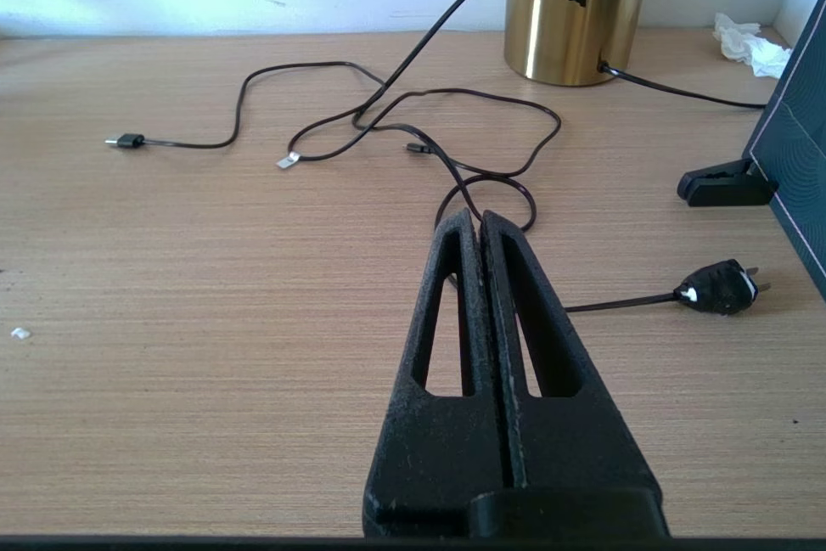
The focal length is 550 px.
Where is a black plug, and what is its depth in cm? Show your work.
Position in the image: (717, 290)
Opposite edges: (681, 303), (752, 279)
Span in the image = √((752 - 681)² + (303 - 279)²) = 75 px
Actual span ≈ 4.5 cm
Distance from the camera = focal length × actual span / span in the image = 550 × 4.5 / 75 = 33.0 cm
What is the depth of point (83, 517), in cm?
25.3
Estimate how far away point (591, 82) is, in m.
0.490
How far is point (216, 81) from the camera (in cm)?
51.1
